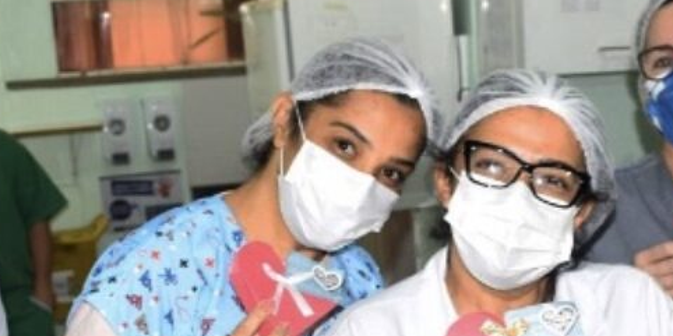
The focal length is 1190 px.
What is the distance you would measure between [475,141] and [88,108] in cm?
530

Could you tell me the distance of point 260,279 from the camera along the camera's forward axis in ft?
5.41

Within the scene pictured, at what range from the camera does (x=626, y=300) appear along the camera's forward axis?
1603 mm

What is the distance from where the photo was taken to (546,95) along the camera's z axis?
5.32 feet

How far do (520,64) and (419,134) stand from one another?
6.65 feet

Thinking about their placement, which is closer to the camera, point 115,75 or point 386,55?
point 386,55

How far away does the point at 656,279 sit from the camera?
6.45ft

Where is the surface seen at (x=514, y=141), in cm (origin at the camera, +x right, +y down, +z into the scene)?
(24, -4, 160)

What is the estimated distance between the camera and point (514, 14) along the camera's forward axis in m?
3.71

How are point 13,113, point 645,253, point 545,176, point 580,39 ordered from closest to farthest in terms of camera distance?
point 545,176 → point 645,253 → point 580,39 → point 13,113

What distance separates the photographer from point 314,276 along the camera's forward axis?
170 cm

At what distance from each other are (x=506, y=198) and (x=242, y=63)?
211 inches

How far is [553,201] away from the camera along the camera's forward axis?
1580mm

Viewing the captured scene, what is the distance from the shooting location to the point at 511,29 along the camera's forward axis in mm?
3743

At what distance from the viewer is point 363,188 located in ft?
5.58

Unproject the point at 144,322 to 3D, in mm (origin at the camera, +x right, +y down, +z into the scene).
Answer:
(-255, 208, 1617)

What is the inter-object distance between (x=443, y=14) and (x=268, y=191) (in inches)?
94.9

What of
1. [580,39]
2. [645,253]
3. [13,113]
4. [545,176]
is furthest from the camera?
[13,113]

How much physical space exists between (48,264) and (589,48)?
2542 millimetres

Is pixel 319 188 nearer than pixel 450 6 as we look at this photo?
Yes

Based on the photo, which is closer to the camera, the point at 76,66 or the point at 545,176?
the point at 545,176

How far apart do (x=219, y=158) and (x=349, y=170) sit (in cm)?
517

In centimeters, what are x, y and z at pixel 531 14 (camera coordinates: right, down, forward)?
(60, -47, 364)
